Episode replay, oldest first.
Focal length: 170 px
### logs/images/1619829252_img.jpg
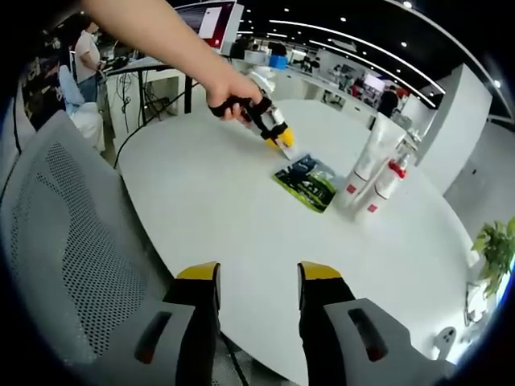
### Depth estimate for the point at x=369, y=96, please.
About 344.2 cm.

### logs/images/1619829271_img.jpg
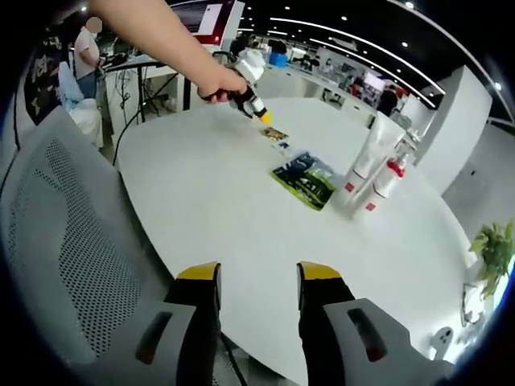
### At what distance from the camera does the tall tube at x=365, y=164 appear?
About 23.9 cm.

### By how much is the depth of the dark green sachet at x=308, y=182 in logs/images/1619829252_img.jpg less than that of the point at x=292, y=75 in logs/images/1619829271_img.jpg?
189.8 cm.

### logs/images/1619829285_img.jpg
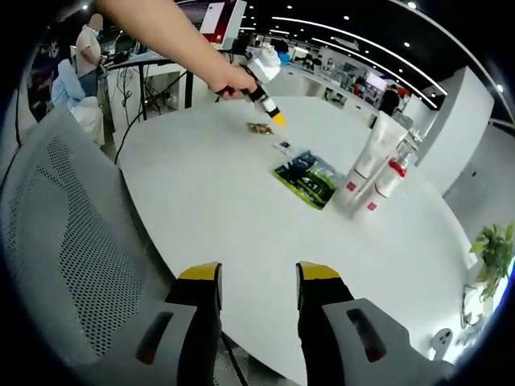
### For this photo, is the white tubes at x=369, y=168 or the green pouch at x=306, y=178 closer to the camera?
The white tubes.

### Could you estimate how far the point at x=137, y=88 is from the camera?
About 103.9 cm.

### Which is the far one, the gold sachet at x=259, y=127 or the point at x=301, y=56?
The point at x=301, y=56.

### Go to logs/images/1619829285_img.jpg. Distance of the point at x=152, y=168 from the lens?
About 25.7 cm.

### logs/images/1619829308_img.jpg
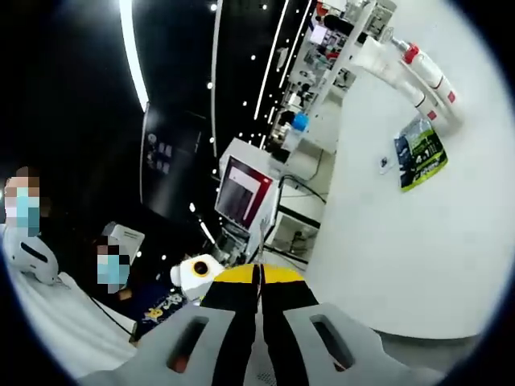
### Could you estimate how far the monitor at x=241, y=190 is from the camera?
About 77.1 cm.

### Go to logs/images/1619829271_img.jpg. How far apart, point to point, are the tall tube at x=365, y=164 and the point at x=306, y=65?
About 467.9 cm.

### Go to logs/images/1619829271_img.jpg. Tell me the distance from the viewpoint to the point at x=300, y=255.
About 21.9 cm.

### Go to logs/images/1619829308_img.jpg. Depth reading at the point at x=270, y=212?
About 54.1 cm.

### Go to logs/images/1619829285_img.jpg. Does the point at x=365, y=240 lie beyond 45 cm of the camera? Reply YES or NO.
NO.

